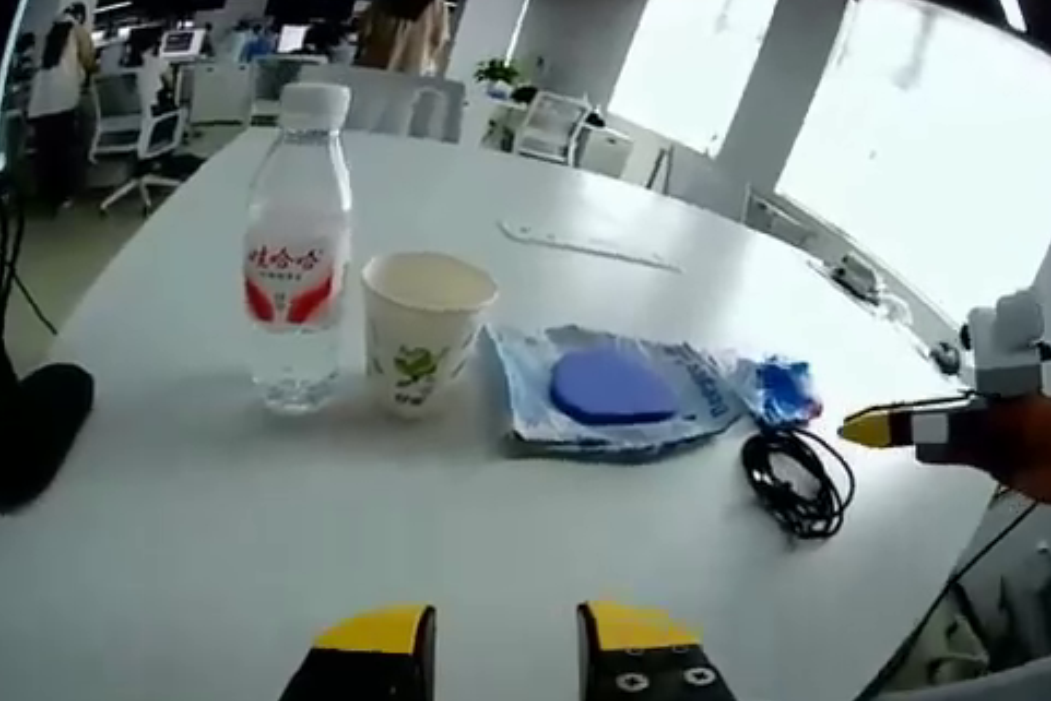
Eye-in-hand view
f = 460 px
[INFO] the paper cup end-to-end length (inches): 4
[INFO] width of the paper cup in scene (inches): 2
